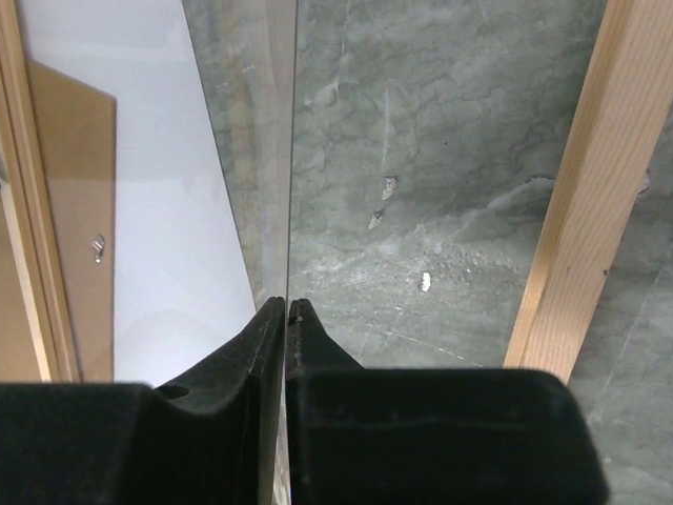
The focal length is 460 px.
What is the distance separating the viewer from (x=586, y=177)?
0.129 metres

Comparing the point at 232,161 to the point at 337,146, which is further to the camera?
the point at 232,161

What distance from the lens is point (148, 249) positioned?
265 millimetres

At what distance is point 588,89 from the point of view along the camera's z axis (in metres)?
0.133

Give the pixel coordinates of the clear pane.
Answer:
[257,126]

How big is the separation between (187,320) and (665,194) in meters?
0.234

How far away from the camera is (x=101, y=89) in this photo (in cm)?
24.1

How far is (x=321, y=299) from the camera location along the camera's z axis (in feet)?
0.702

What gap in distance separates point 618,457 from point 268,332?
0.145 meters

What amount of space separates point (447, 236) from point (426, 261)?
1.4cm

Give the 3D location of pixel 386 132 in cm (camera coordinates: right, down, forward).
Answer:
(1.8, -4.5, 17.3)

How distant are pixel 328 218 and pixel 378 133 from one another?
0.043m

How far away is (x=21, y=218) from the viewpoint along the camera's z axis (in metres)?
0.290

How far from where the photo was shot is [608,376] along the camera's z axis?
0.538 feet

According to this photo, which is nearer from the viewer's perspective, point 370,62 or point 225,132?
point 370,62

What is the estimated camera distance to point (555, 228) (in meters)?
0.142

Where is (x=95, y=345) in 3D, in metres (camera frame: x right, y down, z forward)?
(-0.183, 0.070, 0.333)
